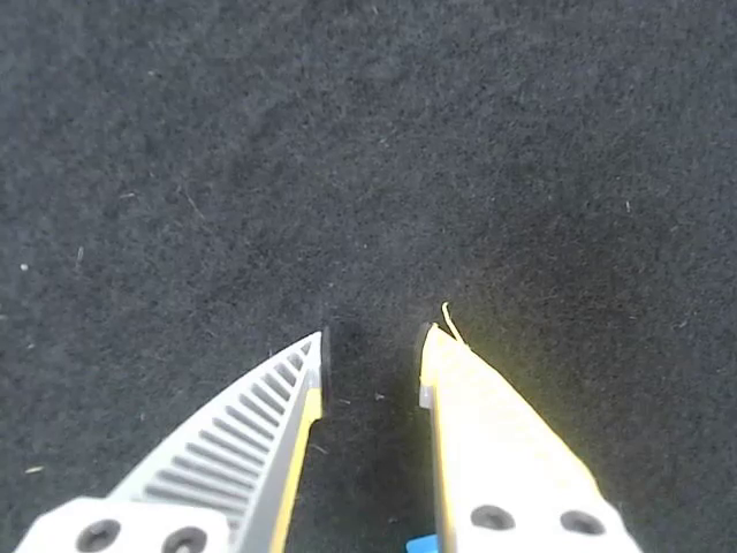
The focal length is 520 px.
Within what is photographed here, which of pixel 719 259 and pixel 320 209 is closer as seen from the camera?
pixel 320 209

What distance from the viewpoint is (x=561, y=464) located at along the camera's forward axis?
3.28 inches

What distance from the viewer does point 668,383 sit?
5.80 inches

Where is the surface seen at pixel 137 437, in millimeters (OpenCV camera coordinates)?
(-52, 39, 124)

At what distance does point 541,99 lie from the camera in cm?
13.3

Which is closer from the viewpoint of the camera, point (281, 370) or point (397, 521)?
point (281, 370)

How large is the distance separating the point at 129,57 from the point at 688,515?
0.192 m

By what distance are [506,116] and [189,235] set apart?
0.271ft

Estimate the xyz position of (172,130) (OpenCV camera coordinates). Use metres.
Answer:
(-0.042, -0.032, 0.119)

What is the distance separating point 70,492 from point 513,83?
0.145 meters

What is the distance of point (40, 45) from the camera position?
11.3 centimetres

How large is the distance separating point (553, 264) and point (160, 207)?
0.099m

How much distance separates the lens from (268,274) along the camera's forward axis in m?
0.125

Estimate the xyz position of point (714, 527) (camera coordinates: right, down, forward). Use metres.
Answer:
(0.107, 0.076, 0.155)

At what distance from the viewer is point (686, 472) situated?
151mm

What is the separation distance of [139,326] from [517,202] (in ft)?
0.319

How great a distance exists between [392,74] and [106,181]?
70 millimetres

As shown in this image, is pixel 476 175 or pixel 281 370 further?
pixel 476 175

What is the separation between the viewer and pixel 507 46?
0.426ft

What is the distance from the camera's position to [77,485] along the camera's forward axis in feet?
0.405

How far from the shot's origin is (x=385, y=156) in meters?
0.127
